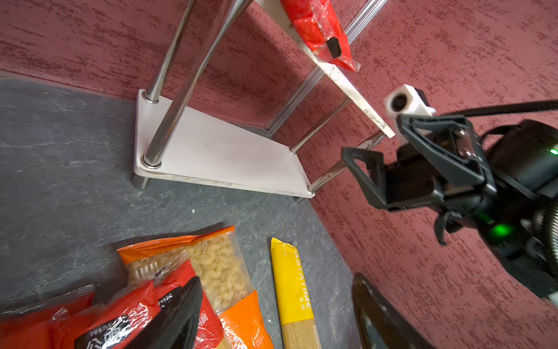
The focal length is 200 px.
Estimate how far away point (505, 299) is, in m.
0.501
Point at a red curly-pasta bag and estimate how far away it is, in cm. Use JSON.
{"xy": [312, 16], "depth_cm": 15.3}
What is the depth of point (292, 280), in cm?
43.1
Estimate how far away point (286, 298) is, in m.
0.405
